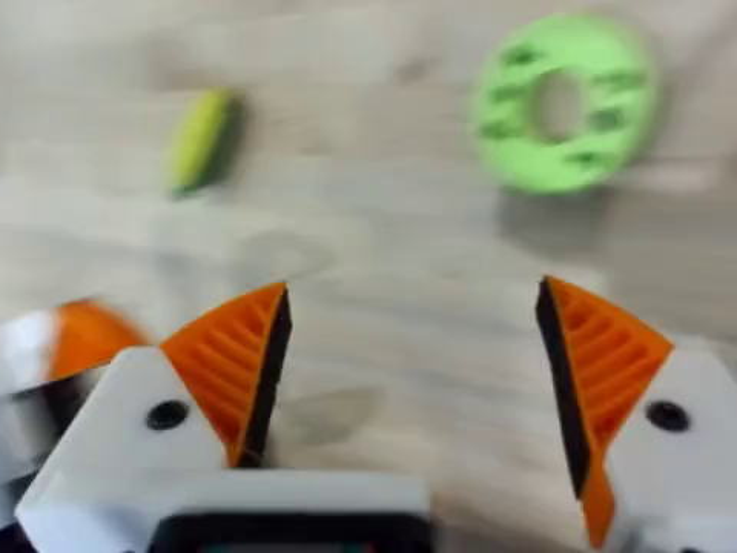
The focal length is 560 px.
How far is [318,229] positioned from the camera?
422 millimetres

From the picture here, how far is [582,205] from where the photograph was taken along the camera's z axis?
1.022 feet

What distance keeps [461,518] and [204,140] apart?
34.5cm

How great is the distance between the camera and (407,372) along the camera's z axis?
0.415m

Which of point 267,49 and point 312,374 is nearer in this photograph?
point 267,49

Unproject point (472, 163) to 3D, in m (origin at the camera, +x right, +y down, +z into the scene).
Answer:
(0.064, -0.070, 0.341)

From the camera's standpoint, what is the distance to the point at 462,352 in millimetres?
384

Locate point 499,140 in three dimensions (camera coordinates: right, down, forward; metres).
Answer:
(0.073, -0.076, 0.307)

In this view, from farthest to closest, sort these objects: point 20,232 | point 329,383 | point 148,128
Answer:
point 20,232 > point 148,128 > point 329,383

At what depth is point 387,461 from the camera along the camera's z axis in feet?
1.480

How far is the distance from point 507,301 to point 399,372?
107mm

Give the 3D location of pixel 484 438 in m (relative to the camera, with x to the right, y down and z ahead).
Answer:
(0.082, 0.115, 0.394)

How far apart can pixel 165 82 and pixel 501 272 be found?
32.1cm

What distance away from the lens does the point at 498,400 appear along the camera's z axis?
14.93 inches

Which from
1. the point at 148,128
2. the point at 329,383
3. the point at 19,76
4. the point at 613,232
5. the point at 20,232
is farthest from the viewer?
the point at 20,232

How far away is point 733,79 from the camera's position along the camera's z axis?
255 millimetres

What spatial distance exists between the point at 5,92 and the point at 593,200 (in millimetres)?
611

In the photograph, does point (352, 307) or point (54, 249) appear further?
point (54, 249)

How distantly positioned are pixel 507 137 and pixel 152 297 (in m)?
0.393

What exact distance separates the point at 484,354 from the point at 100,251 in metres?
0.413

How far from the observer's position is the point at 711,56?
0.844ft

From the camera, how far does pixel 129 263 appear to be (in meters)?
0.563

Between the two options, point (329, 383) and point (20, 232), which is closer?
point (329, 383)
